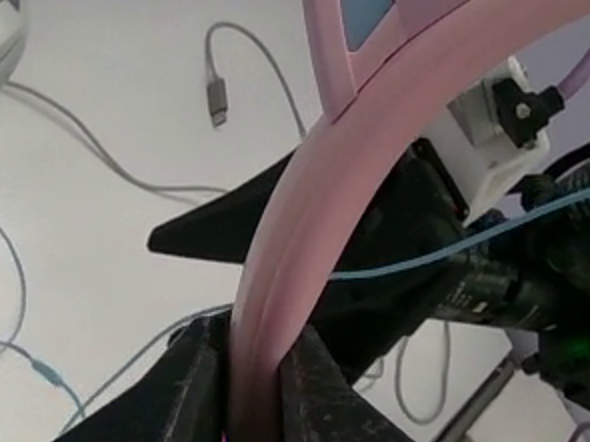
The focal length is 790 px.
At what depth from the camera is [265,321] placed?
120 millimetres

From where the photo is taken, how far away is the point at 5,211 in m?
0.561

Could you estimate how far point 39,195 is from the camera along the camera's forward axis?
586mm

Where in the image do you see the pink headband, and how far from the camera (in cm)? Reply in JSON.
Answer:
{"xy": [263, 241], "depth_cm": 12.1}

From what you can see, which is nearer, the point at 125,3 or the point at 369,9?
the point at 369,9

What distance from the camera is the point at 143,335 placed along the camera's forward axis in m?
0.597

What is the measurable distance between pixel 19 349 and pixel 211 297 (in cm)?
17.7

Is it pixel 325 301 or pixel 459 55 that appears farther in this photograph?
pixel 325 301

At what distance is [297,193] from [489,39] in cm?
3.6

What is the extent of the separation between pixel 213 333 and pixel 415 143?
22.2cm

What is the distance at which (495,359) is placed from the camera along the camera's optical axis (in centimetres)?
89.6

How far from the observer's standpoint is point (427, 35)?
115 mm

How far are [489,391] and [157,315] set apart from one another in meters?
0.421

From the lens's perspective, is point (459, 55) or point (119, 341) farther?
point (119, 341)

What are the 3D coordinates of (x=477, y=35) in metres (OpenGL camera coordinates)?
(0.026, 0.027, -0.114)

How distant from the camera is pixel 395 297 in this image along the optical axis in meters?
0.310

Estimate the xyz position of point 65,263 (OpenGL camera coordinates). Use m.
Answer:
(-0.171, -0.031, -0.577)

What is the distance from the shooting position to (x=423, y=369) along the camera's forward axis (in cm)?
80.2
